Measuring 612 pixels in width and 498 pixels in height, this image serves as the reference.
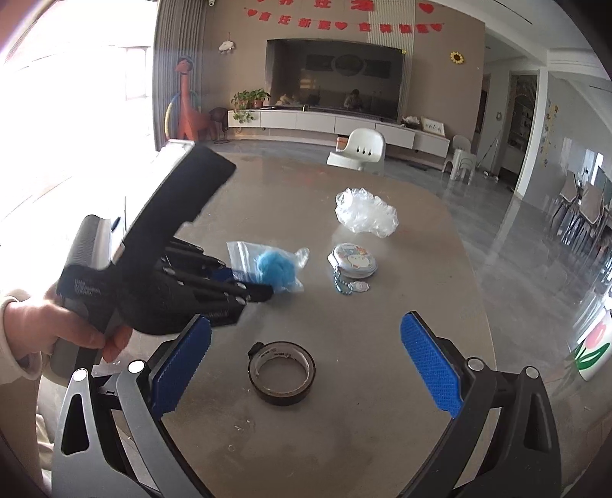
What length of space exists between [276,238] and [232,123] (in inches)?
111.49

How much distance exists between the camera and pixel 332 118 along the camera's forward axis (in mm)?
2262

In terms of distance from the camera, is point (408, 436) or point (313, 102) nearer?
point (408, 436)

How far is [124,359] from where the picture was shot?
151mm

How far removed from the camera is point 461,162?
2113mm

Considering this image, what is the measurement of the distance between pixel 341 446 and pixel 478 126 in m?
4.88

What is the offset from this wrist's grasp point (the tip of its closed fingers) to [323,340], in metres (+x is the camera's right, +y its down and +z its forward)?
(0.016, 0.041, 0.069)

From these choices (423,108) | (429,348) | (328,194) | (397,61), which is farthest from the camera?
(423,108)

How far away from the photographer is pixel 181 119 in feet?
7.36

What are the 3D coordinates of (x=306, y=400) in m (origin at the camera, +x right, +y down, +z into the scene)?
(0.001, 0.112, 0.152)

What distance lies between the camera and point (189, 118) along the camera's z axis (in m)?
2.25

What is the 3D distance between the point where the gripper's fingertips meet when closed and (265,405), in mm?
84

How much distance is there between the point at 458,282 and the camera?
0.27m

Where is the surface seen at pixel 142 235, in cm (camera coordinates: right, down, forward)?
(-7.8, -0.8, 9.3)

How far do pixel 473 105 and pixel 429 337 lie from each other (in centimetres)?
324.7

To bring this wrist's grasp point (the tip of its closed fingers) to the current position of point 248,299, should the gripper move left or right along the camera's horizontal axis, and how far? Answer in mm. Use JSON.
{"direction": "left", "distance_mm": 47}

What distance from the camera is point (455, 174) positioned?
2.21 meters

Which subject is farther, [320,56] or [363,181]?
[320,56]

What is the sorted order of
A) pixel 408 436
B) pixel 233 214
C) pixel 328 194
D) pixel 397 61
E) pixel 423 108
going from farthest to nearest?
pixel 423 108 → pixel 397 61 → pixel 328 194 → pixel 233 214 → pixel 408 436

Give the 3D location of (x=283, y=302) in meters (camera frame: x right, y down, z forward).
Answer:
(-0.021, 0.049, 0.231)

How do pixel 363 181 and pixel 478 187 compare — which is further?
pixel 478 187

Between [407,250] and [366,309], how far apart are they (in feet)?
0.45

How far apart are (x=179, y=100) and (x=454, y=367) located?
125.29 inches

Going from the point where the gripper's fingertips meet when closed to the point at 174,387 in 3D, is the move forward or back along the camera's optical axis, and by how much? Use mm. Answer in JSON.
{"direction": "back", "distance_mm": 62}

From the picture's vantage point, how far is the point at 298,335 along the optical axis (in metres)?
0.20

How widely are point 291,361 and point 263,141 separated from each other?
2.95 meters

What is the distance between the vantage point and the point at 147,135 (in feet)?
6.80
